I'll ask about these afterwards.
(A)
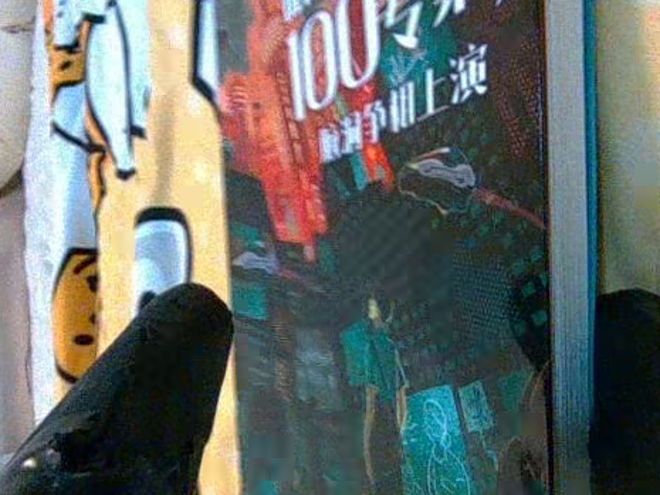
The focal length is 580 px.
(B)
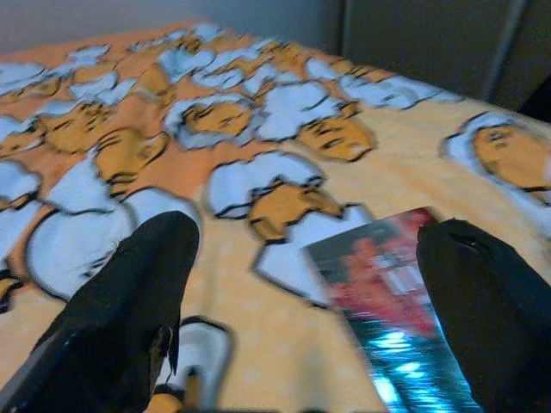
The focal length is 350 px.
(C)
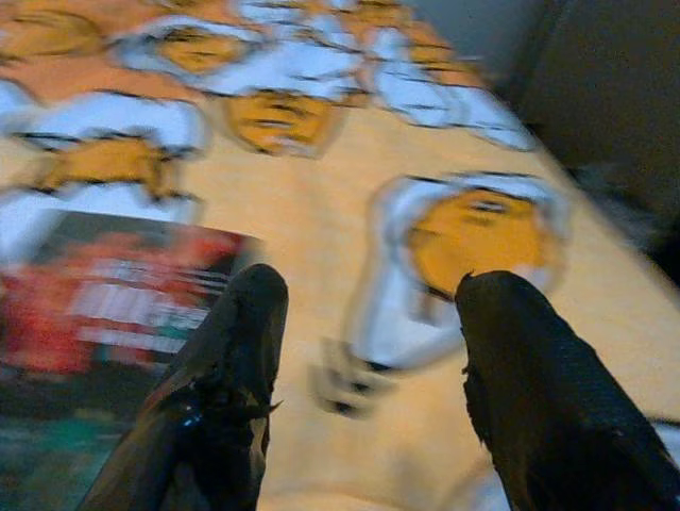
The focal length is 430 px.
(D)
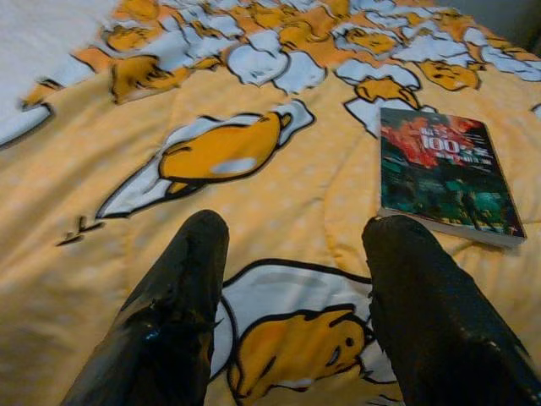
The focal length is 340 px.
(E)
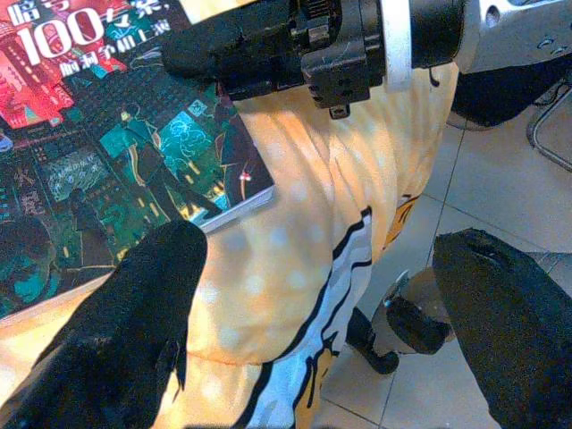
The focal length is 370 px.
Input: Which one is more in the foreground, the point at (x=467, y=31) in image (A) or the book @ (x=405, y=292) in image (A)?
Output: The point at (x=467, y=31) in image (A)
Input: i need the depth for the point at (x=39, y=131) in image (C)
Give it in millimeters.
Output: 349mm
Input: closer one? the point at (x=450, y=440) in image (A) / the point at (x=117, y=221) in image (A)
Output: The point at (x=450, y=440) in image (A)
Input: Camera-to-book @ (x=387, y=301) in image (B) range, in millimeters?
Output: 285mm
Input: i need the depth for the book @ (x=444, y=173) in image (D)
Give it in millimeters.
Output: 390mm
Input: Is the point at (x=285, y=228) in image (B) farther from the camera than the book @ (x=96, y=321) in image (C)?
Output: Yep
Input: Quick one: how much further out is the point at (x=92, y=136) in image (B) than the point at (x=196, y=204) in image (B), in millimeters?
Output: 148mm
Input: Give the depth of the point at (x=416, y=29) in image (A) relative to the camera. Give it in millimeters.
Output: 110mm
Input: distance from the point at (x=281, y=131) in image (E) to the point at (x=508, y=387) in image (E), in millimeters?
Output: 176mm
